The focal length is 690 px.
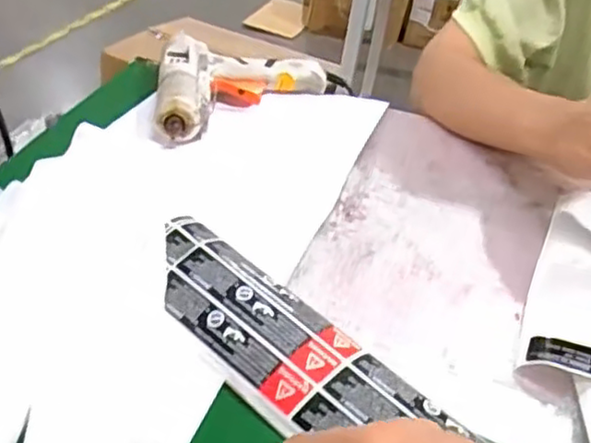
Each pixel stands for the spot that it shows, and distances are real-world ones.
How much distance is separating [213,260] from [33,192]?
13.4 cm

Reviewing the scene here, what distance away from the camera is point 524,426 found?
376 millimetres

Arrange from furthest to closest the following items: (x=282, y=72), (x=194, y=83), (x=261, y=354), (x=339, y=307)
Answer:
(x=282, y=72), (x=194, y=83), (x=339, y=307), (x=261, y=354)

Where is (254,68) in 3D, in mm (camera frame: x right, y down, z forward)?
(-42, -152, 684)

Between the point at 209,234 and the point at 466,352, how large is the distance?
17.7 centimetres

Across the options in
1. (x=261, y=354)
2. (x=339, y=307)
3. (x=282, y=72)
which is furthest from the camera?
(x=282, y=72)

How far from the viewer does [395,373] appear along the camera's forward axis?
1.269 feet

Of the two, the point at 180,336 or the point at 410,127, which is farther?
the point at 410,127

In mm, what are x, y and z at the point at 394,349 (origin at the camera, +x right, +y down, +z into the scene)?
(58, 75, 404)

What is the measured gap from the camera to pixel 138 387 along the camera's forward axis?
366 mm

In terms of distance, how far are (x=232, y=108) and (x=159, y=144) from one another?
0.093 metres

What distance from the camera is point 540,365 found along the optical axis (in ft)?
1.306

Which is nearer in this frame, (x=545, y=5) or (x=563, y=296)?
(x=563, y=296)

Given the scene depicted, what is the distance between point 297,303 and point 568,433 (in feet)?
0.536

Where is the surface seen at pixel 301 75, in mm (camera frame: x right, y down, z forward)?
(6, -145, 684)

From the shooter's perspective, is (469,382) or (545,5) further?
(545,5)

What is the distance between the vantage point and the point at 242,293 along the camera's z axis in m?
0.407

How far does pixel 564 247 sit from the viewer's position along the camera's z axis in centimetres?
48.9

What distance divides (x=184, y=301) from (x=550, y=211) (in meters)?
0.311

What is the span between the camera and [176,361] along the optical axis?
15.09 inches

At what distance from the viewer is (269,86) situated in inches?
26.71

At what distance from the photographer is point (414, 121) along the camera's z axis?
0.646 metres

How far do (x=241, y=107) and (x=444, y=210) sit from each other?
22.4cm
